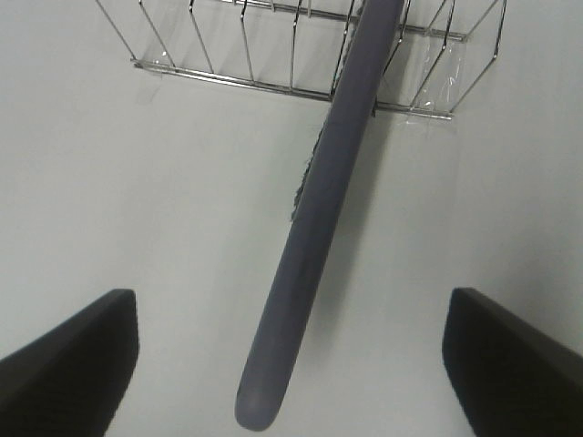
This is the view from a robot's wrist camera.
Question: Say the depth of the point at (446, 393).
Answer: approx. 38.7 cm

Question: Estimate the camera's range to the point at (234, 245).
Answer: approx. 40.5 cm

Question: Can you tell if the point at (97, 17) is more than 20 cm away from the camera?
Answer: yes

Question: Along the viewing direction, how far away is the point at (173, 151)?
Answer: approx. 41.7 cm

Question: How far is the point at (97, 17) away from the point at (446, 393)?
Answer: approx. 46.3 cm

Question: Depth of the point at (349, 373) from the viewer?
Answer: approx. 39.0 cm

